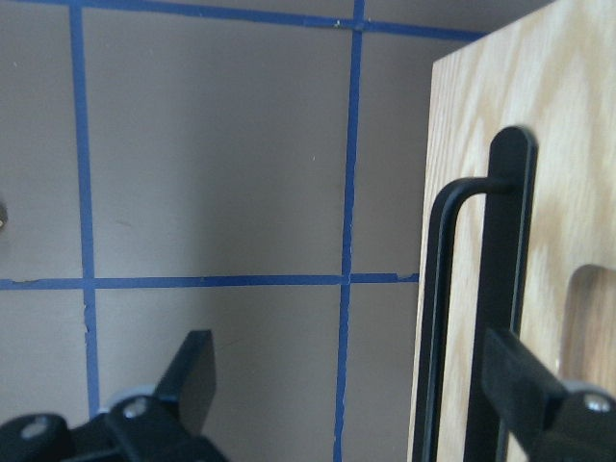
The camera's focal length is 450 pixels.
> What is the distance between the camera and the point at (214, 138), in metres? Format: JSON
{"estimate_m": 0.403}
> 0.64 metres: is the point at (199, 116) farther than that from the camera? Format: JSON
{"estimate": false}
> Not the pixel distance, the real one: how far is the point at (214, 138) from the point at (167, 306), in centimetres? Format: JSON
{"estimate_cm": 16.1}
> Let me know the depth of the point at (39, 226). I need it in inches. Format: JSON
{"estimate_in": 15.3}
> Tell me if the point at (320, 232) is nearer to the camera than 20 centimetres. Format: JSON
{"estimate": false}
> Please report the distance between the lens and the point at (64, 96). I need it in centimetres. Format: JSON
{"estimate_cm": 37.6}
